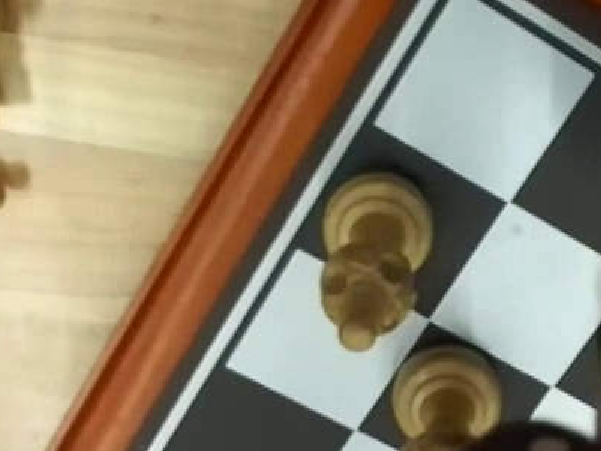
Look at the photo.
farther one between the surface at 369,231 and the surface at 155,234 - the surface at 155,234
camera range to the chess board at 167,297 - 30.7cm
camera depth of the surface at 540,316 - 29.1cm
the surface at 186,57 observed depth - 30.1cm
the surface at 556,2 ↔ the chess board at 167,297 distance - 12.9cm
est. distance the surface at 75,21 to the surface at 186,57 - 2.8cm
